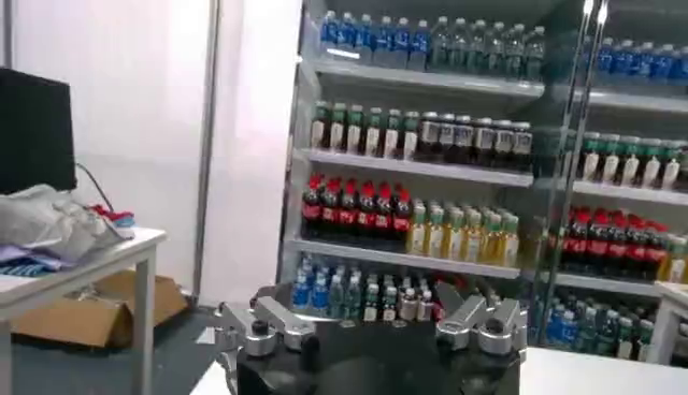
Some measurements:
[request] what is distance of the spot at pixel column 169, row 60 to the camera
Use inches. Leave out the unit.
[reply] 79.2
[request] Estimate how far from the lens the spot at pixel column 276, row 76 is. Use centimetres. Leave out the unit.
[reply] 197.1
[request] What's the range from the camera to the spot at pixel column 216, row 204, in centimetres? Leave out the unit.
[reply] 205.7
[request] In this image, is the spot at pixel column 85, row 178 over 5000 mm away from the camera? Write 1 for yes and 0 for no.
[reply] 0
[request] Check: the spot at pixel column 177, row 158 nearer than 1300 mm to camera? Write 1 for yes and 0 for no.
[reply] 0
